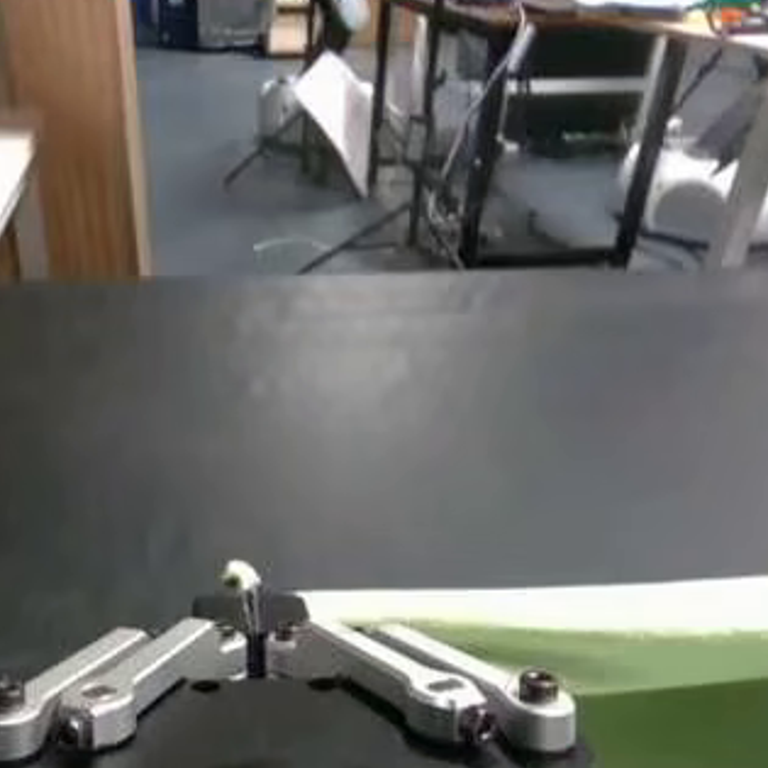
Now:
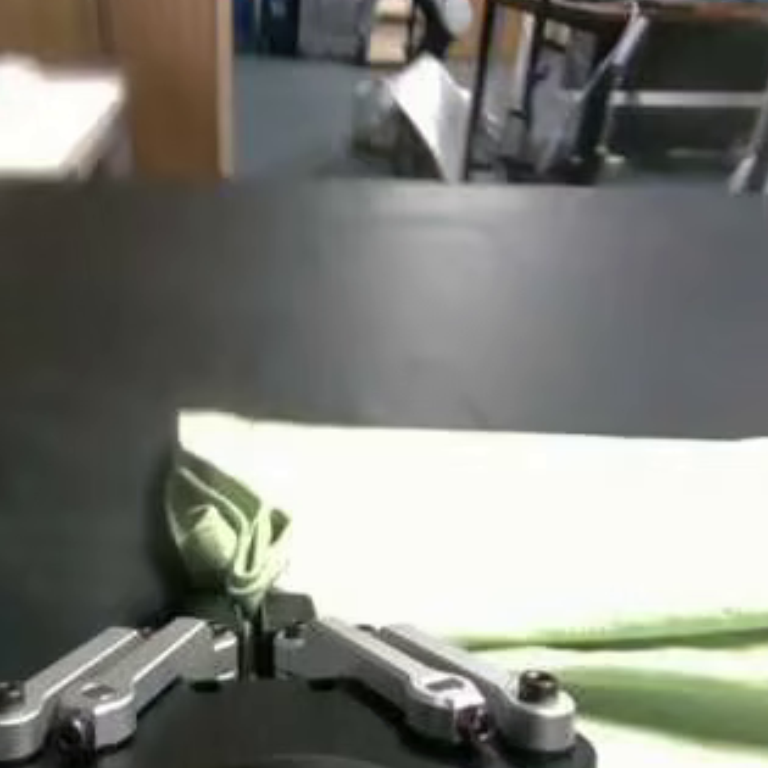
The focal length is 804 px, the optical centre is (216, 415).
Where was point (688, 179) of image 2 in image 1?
[580, 164]
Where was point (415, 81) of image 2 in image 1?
[318, 81]
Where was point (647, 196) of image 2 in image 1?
[548, 279]
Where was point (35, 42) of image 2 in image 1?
out of view
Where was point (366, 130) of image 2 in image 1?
[273, 128]
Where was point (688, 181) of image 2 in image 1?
[580, 167]
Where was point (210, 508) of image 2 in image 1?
hidden
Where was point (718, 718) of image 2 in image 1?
out of view
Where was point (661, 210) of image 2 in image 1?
[563, 298]
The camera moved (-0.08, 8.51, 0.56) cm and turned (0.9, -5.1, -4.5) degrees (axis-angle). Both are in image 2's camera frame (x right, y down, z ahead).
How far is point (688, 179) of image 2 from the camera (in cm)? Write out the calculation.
Same point in image 1: (580, 164)
Lens distortion: small
Corrected for the turn = (580, 164) rotated by (-0.9, 5.1, 4.5) degrees = (687, 200)
Disparity in y = 200 - 179 = 21 px
Pixels from centre = 200 - 415 = -215 px
Depth = (focal length · move down - pixels from centre · move ahead) / disparity = (804 · 8.51 - (-215) · 0.56) / 21 = (6842.04 - (-120.4)) / 21 = 6962.44 / 21 = 331.5 cm
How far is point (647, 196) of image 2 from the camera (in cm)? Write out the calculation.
Same point in image 1: (548, 279)
Lens distortion: small
Corrected for the turn = (548, 279) rotated by (-0.9, 5.1, 4.5) degrees = (644, 317)
Disparity in y = 317 - 196 = 121 px
Pixels from centre = 317 - 415 = -98 px
Depth = (focal length · move down - pixels from centre · move ahead) / disparity = (804 · 8.51 - (-98) · 0.56) / 121 = (6842.04 - (-54.88)) / 121 = 6896.92 / 121 = 57.0 cm
